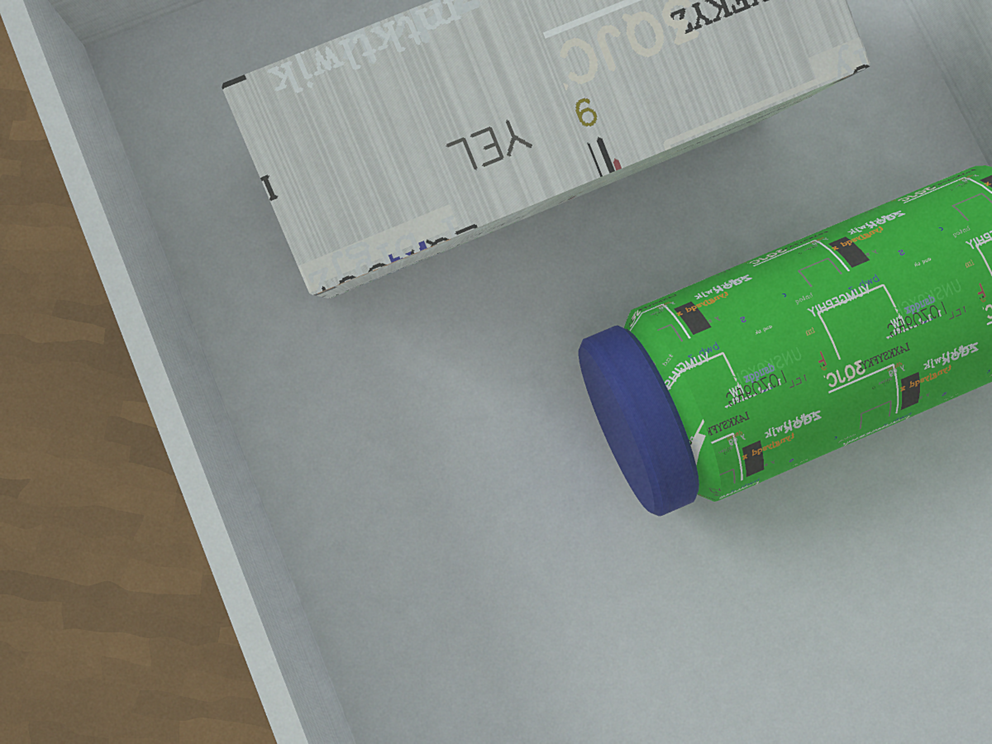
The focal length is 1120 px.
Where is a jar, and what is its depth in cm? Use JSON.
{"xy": [800, 347], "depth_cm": 32.7}
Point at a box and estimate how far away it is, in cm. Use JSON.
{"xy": [511, 113], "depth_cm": 31.0}
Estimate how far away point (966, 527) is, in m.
0.384
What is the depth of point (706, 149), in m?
0.406
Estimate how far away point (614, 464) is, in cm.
38.7
